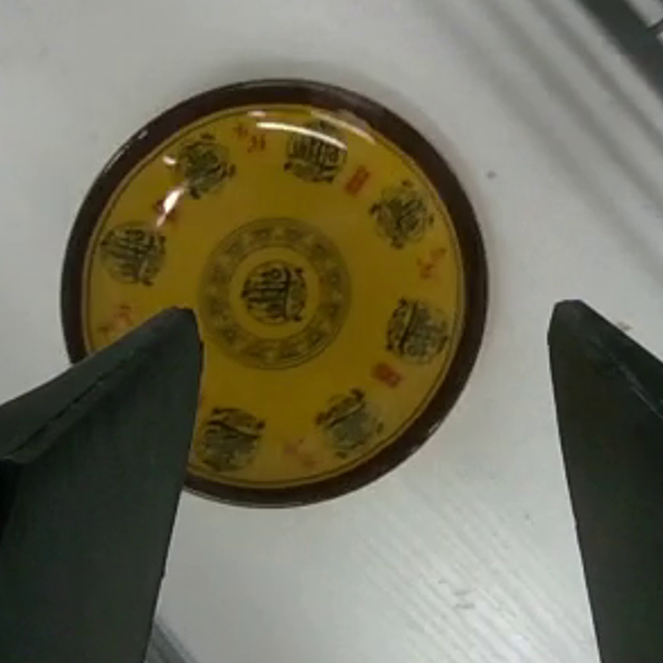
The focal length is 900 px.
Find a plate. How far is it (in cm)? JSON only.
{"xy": [282, 210], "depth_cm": 33.3}
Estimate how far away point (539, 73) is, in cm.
32.0
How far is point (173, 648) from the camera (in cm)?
34.4
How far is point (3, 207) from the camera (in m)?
0.371
